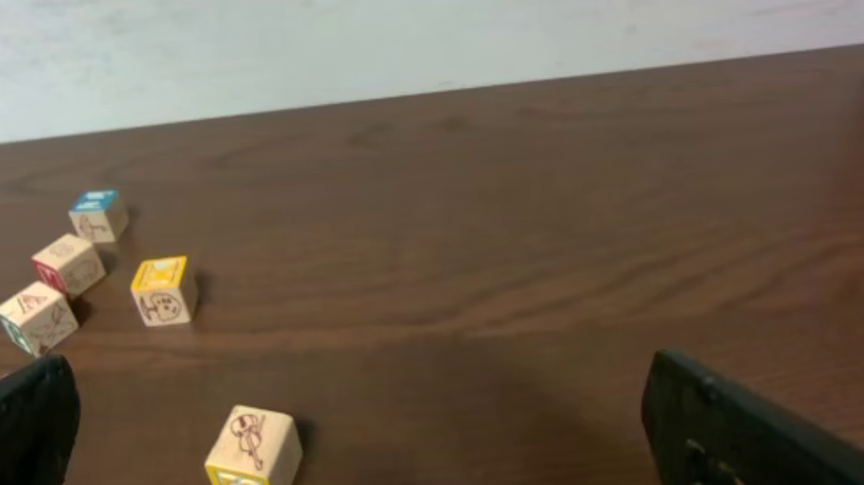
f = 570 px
Suppose a sheet of paper hides the photo's left half. Would most of the cream cube at <66, 263> be hidden? -> Yes.
Seen by the camera, which item is not farther right, the cream cube at <66, 263> or the small alphabet block at <258, 452>? -> The cream cube.
Which would a tape measure from the camera show a bigger reading for, the cream cube at <66, 263> or the small alphabet block at <258, 452>? -> The cream cube.
With y pointing up, when moving the mouse from the cream cube at <66, 263> to the small alphabet block at <258, 452>, is the vertical offset negative or positive? -> Negative.
